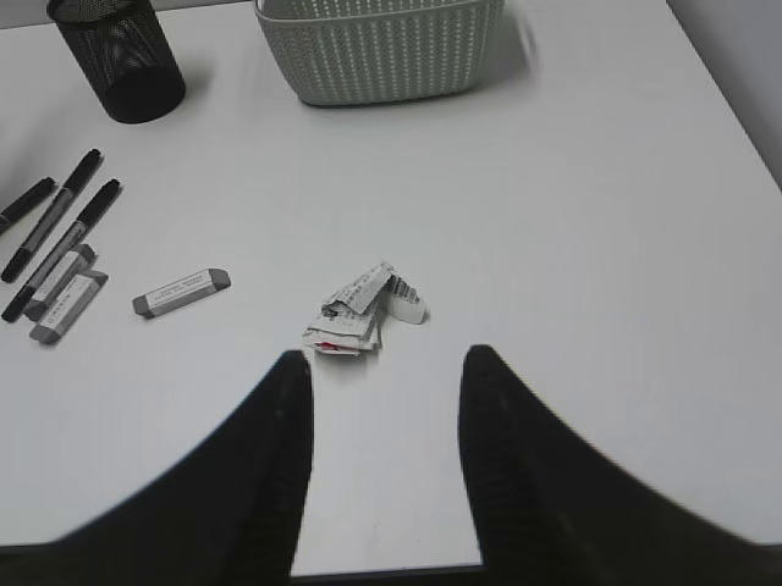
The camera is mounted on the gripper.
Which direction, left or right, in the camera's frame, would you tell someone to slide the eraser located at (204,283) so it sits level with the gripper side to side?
Right.
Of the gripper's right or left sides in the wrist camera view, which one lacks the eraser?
Right.
